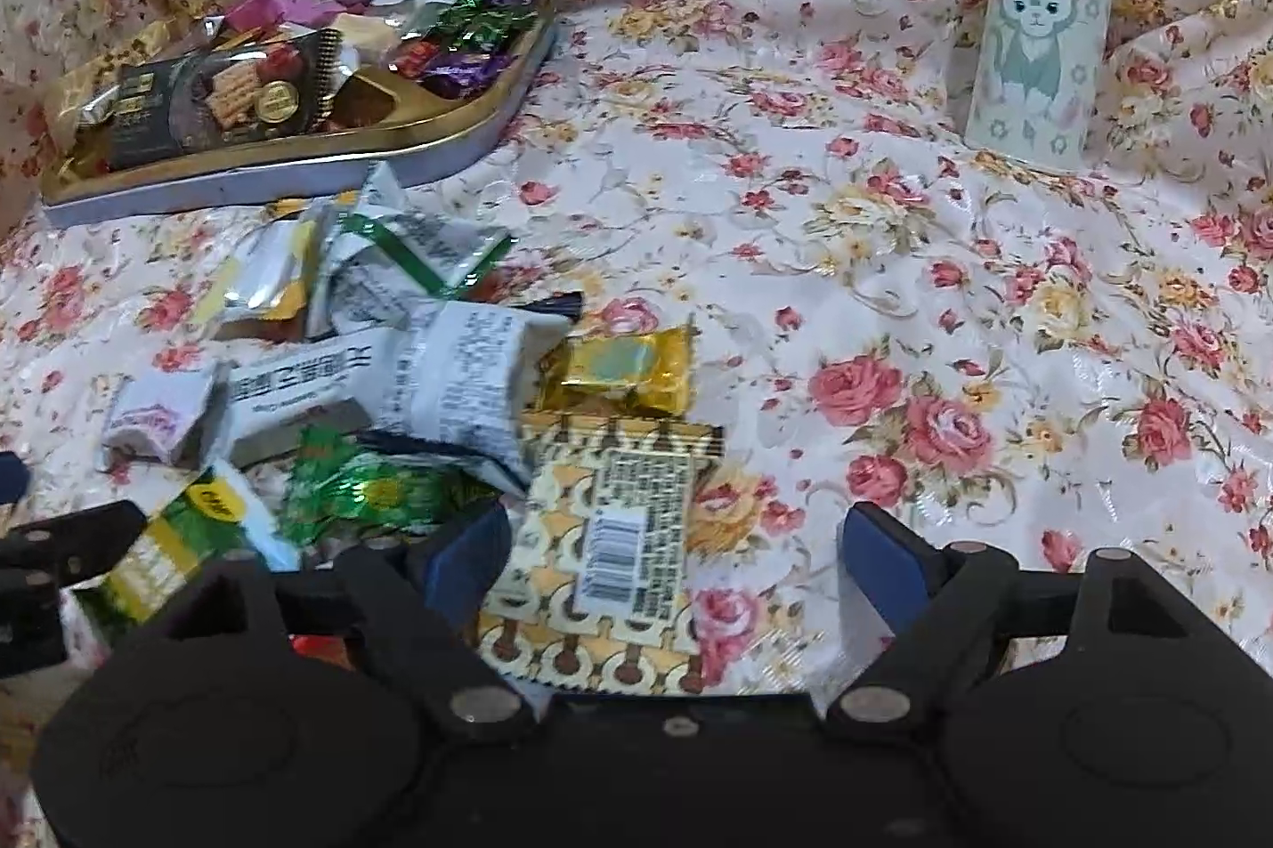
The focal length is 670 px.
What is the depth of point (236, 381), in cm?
16.5
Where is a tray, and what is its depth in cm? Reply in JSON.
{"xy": [433, 136], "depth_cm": 23.9}
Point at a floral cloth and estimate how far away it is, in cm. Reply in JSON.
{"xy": [1139, 352], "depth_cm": 20.6}
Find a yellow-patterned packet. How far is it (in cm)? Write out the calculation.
Location: (595, 373)
Endpoints: (542, 369), (689, 371)
Size in the image = √((689 - 542)² + (371 - 369)²) = 147 px
Real size ≈ 4.1 cm
Distance = focal length · real size / size in the image = 670 · 4.1 / 147 = 18.7 cm
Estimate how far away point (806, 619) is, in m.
0.148
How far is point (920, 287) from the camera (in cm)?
22.4
